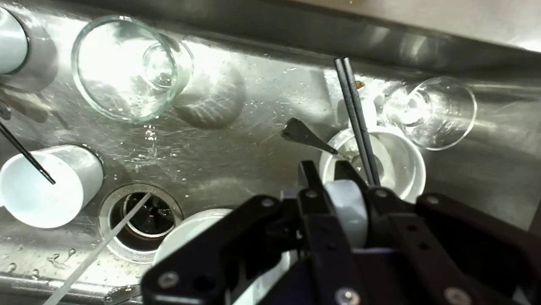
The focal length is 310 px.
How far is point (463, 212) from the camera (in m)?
0.112
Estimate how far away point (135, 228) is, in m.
0.437
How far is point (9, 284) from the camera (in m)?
0.429
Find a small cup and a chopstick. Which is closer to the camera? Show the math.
Small cup: at (44, 203), depth ≈ 34.4 cm
Chopstick: at (344, 70), depth ≈ 29.7 cm
Depths: 29.7 < 34.4
Closer: chopstick
